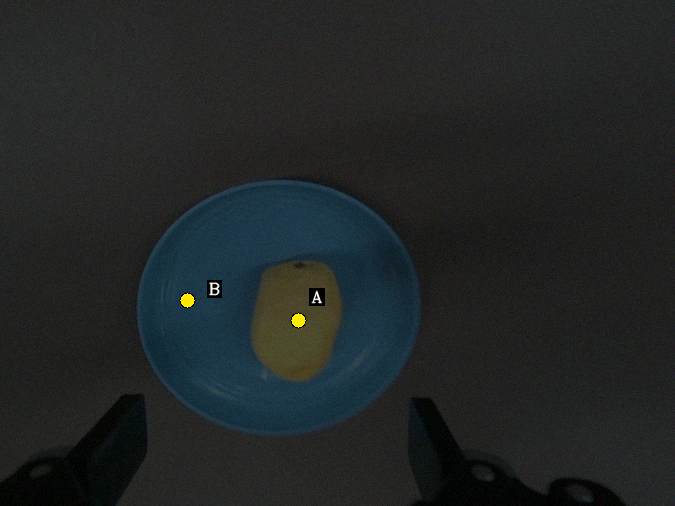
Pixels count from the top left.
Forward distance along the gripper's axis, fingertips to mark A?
12.5 centimeters.
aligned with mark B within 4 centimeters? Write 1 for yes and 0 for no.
0
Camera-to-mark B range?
32.3 centimeters.
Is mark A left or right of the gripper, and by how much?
Right by 0.4 centimeters.
